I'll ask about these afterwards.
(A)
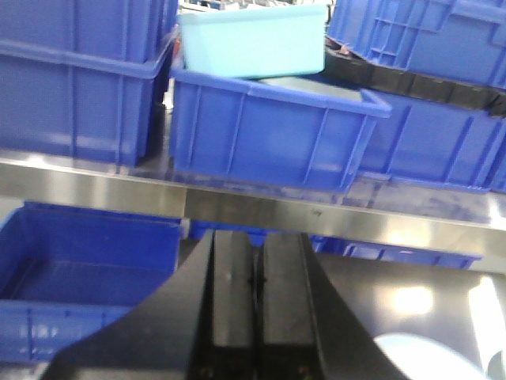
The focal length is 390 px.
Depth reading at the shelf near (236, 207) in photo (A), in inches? 23.6
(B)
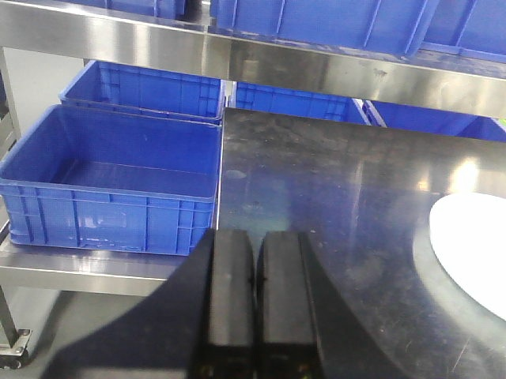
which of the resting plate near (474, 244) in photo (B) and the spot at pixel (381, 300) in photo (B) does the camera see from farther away resting plate near (474, 244) in photo (B)
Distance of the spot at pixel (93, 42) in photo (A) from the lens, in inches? 19.8
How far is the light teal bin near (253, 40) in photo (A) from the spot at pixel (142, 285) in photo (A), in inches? 28.4
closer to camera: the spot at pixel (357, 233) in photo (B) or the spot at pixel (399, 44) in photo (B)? spot at pixel (357, 233) in photo (B)
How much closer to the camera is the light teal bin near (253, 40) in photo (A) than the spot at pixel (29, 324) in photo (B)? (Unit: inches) 20.4
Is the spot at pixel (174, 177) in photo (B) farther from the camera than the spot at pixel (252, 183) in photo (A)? yes
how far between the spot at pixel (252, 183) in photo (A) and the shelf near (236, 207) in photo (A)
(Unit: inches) 2.0
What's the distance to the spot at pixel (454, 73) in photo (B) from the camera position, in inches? 21.8
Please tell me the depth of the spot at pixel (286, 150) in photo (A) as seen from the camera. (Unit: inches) 24.2
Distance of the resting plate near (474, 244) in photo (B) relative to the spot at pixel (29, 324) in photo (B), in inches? 45.4
